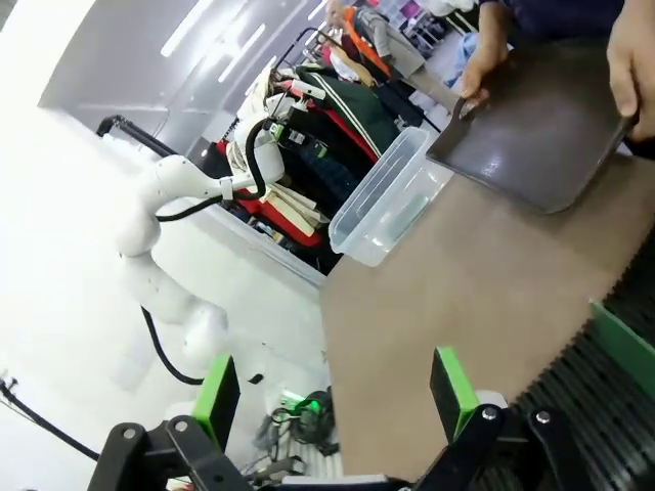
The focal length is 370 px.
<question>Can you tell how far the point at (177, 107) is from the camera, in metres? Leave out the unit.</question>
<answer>4.07</answer>
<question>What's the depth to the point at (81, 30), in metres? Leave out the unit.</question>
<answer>1.51</answer>
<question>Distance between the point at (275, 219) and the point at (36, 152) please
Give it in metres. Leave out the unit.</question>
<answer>1.53</answer>
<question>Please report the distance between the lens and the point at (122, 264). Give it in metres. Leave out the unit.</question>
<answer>0.83</answer>
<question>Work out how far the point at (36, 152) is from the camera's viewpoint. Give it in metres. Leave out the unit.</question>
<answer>1.60</answer>
